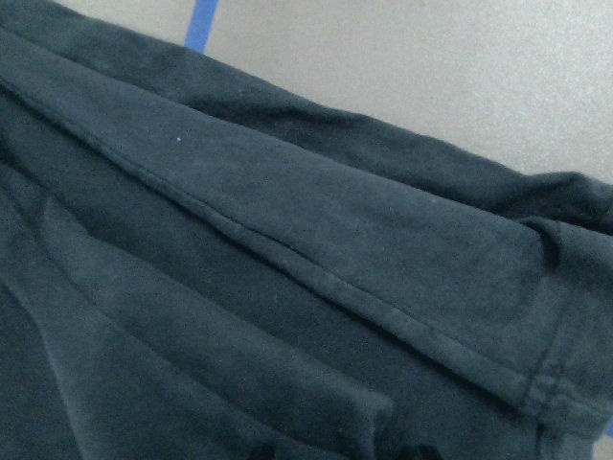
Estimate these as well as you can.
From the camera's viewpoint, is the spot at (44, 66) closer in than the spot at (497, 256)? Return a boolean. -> false
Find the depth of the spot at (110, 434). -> 6.2 inches
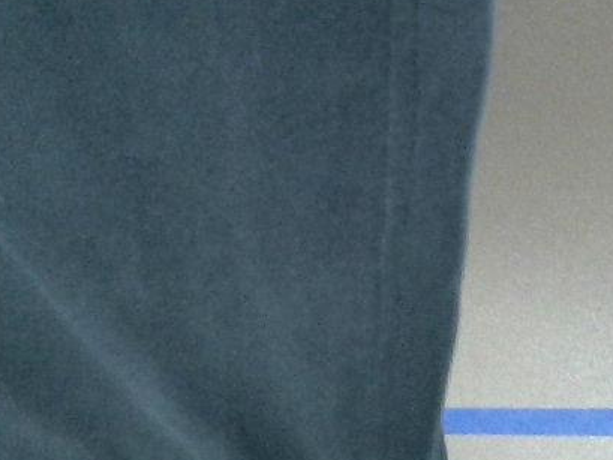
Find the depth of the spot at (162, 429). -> 7.3 inches
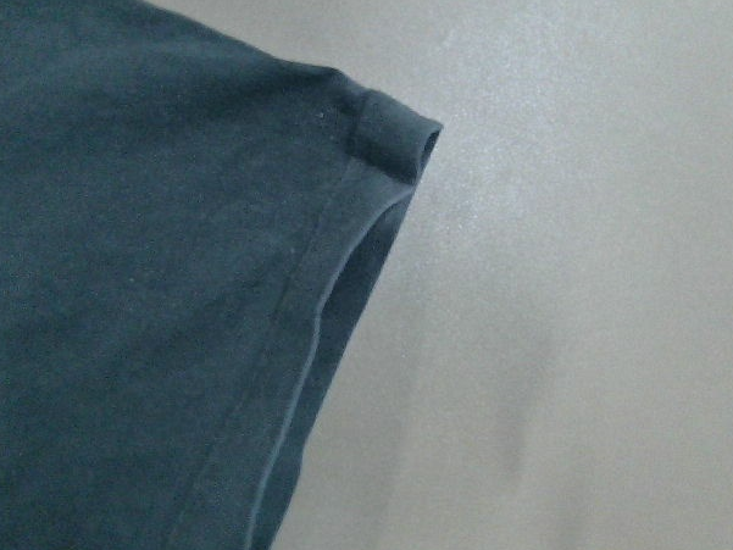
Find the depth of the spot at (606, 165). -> 8.0 inches
